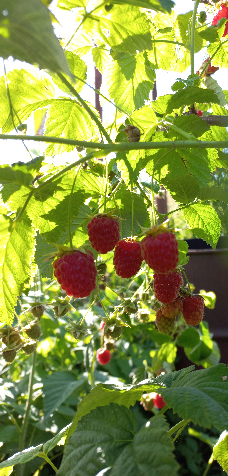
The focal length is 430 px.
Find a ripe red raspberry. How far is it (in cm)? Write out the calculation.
Location: (76, 273)
Endpoints: (68, 254), (85, 296)
Span in pixels = √((85 − 68)² + (296 − 254)²) = 45 px
True span ≈ 2.1 cm
Depth = focal length × true span ÷ span in pixels = 430 × 2.1 ÷ 45 = 20.1 cm
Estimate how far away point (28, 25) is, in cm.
15.5
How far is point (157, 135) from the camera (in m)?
0.248
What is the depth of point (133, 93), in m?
0.266
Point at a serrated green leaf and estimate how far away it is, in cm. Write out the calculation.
Location: (112, 396)
Endpoints: (76, 412), (156, 381)
Span in pixels = √((156 − 76)² + (412 − 381)²) = 86 px
True span ≈ 4.4 cm
Depth = focal length × true span ÷ span in pixels = 430 × 4.4 ÷ 86 = 22.0 cm
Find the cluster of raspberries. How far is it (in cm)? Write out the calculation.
Location: (128, 266)
Endpoints: (73, 250), (203, 302)
Span in pixels = √((203 − 73)² + (302 − 250)²) = 140 px
True span ≈ 7.0 cm
Depth = focal length × true span ÷ span in pixels = 430 × 7.0 ÷ 140 = 21.5 cm
